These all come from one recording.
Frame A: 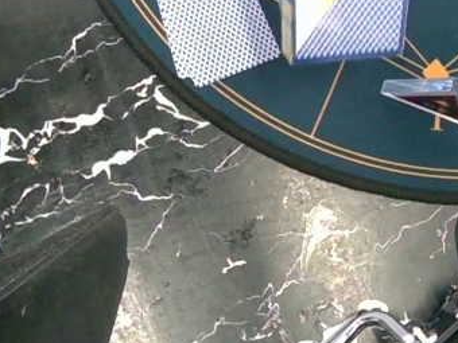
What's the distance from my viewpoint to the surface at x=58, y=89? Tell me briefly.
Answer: Close to 401 millimeters.
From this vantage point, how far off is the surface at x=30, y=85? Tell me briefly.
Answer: The camera is 402 millimeters from the surface at x=30, y=85.
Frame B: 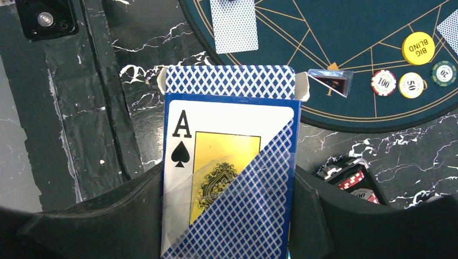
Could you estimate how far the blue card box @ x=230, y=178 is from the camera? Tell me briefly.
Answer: 110 millimeters from the camera.
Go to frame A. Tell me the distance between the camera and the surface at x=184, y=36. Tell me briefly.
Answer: Its depth is about 398 millimeters.
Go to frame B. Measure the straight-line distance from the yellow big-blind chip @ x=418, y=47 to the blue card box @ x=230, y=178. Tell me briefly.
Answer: That's roughly 414 millimeters.
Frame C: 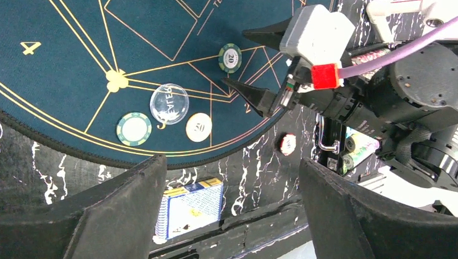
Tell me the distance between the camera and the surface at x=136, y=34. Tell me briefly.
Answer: 285 millimeters.
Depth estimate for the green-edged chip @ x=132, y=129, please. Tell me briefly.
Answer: Maybe 306 millimeters.
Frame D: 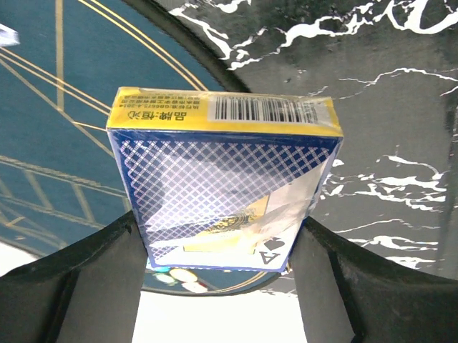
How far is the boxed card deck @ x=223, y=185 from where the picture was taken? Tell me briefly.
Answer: 99 millimeters.
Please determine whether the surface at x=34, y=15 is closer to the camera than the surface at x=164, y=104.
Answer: No.
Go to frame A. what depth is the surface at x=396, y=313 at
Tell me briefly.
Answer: It's 384 millimeters away.
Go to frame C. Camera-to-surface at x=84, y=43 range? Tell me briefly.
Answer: It's roughly 257 millimeters from the lens.
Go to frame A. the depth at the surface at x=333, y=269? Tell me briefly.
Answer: About 387 millimeters from the camera.
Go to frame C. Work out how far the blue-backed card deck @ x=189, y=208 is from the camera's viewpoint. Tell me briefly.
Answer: Depth: 374 millimeters.
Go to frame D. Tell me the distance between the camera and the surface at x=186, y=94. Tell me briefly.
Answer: Estimated at 91 millimeters.
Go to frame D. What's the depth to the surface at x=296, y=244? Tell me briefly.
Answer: Around 126 millimeters.
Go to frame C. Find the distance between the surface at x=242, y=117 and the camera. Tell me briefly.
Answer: Looks like 415 millimeters.
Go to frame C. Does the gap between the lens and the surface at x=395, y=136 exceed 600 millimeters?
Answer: No.
